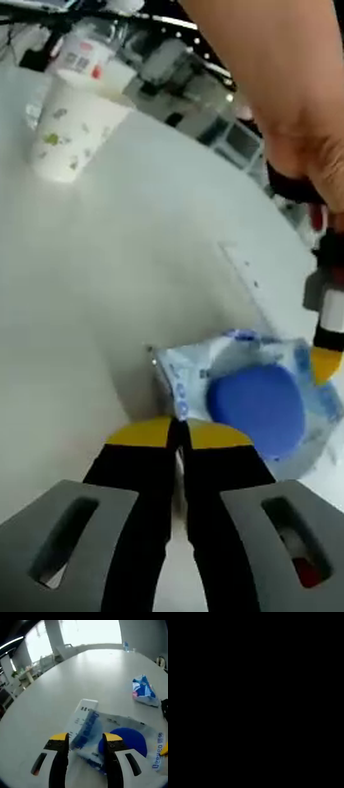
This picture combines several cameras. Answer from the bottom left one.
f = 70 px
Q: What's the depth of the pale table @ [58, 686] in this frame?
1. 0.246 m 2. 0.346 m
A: 2.
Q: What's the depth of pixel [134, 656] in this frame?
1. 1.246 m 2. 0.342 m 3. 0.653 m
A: 3.
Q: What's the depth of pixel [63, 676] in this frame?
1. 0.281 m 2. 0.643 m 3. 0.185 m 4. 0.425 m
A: 4.
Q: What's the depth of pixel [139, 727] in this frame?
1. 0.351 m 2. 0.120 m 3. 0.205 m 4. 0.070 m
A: 2.
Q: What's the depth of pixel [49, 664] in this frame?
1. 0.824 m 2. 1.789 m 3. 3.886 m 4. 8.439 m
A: 2.
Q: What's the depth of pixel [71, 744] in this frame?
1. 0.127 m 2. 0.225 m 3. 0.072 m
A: 1.
